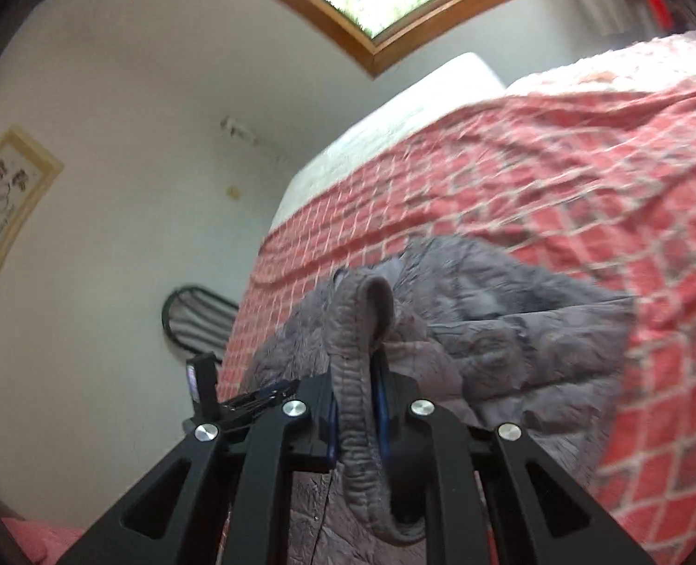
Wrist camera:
Operator: What depth would a depth sensor at the camera report for pixel column 150, row 198? Tell me briefly.
Robot: The scene depth at pixel column 150, row 198 is 1.26 m.
Operator: Camera-to-pixel column 133, row 348 range? Answer in a sentence.
Robot: The distance between the camera and pixel column 133, row 348 comes out to 1.05 m.
Operator: From the camera, how far is the black chair at column 198, row 319? Use a full sentence.
Robot: The depth of the black chair at column 198, row 319 is 1.30 m.
Operator: For the log: distance between the black chair at column 198, row 319 and pixel column 133, row 348? Use a full sentence.
Robot: The black chair at column 198, row 319 and pixel column 133, row 348 sit about 0.38 m from each other.
Operator: Give me the range from the camera to pixel column 174, row 279. Use a full sentence.
Robot: In this image, the depth of pixel column 174, row 279 is roughly 1.28 m.
Operator: ok so pixel column 380, row 178 and pixel column 351, row 80, which one is further away from the camera in this shot
Use a full sentence.
Robot: Between pixel column 380, row 178 and pixel column 351, row 80, the one lying at greater depth is pixel column 351, row 80.
Operator: In this photo, does pixel column 248, row 253 lie less than 1 m from the point the shot was taken from? Return a boolean.
Robot: False
Operator: So how far away from us is pixel column 313, row 112 in this picture? Use a full sentence.
Robot: Measured from the camera, pixel column 313, row 112 is 1.59 m away.
